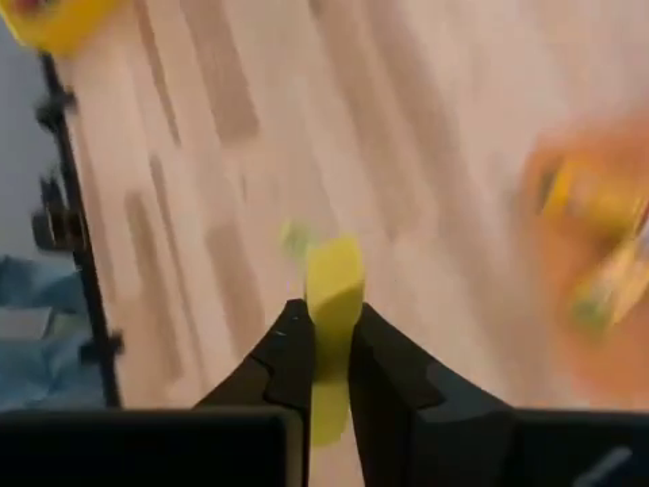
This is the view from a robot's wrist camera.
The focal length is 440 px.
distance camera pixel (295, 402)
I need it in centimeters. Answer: Around 6.0 cm.
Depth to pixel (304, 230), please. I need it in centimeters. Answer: Around 42.6 cm.
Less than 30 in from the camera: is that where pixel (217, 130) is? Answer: Yep.
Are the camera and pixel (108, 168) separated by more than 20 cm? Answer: Yep.
